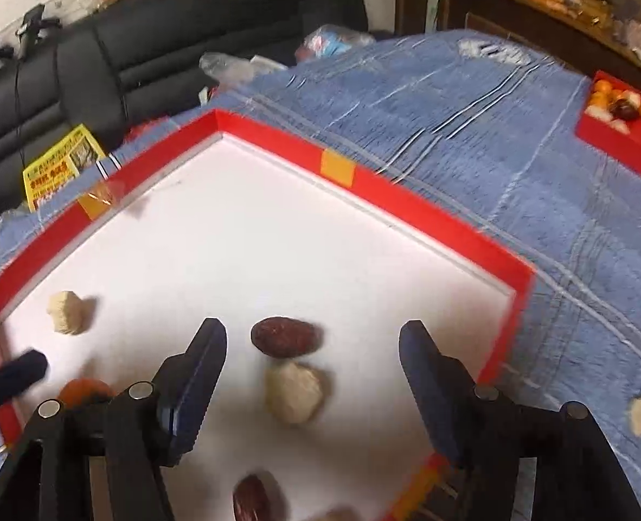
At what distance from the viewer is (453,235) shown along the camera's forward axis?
17.8 cm

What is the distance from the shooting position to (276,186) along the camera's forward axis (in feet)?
0.737

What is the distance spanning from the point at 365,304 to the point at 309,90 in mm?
241

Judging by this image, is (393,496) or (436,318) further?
(436,318)

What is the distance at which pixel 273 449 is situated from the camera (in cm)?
13.1

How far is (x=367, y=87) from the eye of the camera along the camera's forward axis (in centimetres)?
31.4

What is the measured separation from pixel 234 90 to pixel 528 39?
0.787m

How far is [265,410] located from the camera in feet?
0.465

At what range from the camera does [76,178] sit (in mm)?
242

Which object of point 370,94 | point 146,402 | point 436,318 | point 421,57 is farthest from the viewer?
point 421,57

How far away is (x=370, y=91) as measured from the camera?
31.0 cm

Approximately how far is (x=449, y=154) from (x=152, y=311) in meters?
0.241

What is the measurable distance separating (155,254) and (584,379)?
27.4cm

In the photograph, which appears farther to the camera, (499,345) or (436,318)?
(436,318)

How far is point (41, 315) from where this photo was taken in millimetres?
166

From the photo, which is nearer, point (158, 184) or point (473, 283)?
point (473, 283)

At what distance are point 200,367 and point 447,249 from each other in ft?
0.495

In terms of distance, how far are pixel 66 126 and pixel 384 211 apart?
1.041m

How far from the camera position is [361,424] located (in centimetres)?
13.8

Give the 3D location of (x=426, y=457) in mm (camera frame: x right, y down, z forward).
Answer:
(48, 89, 126)

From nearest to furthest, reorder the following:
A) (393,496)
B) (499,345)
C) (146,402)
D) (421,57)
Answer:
1. (146,402)
2. (393,496)
3. (499,345)
4. (421,57)

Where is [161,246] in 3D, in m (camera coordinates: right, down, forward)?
(-0.102, -0.009, 0.198)

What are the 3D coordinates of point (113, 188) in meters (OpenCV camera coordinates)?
(-0.151, -0.051, 0.206)
